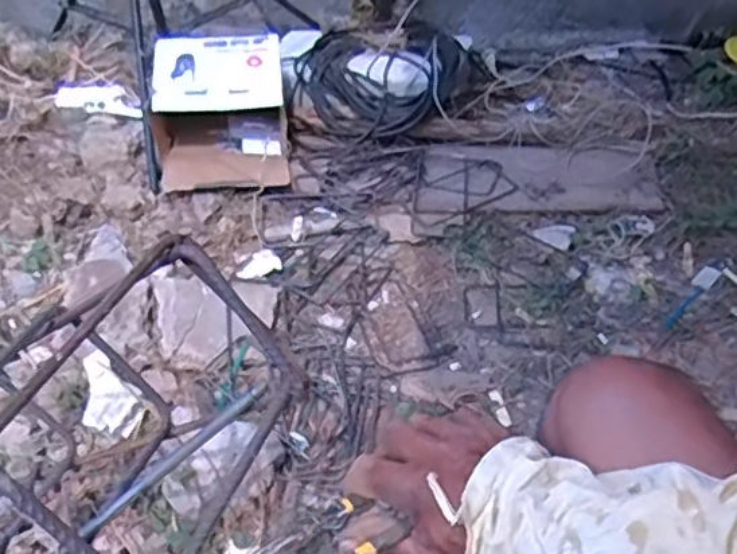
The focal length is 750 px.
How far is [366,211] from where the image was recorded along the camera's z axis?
124.4 cm

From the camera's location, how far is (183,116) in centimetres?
127.8

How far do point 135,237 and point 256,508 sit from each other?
49.4 centimetres

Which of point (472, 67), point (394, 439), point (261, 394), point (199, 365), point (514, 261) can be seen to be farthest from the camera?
point (472, 67)

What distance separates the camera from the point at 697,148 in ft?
4.316

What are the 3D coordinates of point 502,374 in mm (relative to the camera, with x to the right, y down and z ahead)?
(185, 135, 1040)

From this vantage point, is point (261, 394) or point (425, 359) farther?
point (425, 359)

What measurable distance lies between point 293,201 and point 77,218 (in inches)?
13.69

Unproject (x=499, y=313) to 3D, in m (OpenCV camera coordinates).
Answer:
(0.193, 0.055, 1.110)

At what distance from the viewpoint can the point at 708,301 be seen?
1115 mm

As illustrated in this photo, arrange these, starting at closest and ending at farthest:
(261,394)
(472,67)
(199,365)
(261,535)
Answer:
(261,394) < (261,535) < (199,365) < (472,67)

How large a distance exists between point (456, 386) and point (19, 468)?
1.843 feet

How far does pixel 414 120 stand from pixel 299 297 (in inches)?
16.45

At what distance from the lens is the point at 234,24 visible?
156.1 centimetres

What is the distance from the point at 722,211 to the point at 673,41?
48.4 centimetres

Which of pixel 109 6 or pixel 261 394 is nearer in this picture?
pixel 261 394

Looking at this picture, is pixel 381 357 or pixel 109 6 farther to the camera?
pixel 109 6

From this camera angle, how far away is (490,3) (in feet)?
5.003

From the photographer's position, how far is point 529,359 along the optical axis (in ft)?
3.440

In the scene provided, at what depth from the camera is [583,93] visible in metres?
1.439

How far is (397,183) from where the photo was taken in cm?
131.0

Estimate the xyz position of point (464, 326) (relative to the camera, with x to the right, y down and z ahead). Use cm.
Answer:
(14.1, 7.2, 110.6)

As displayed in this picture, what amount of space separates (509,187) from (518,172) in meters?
0.035
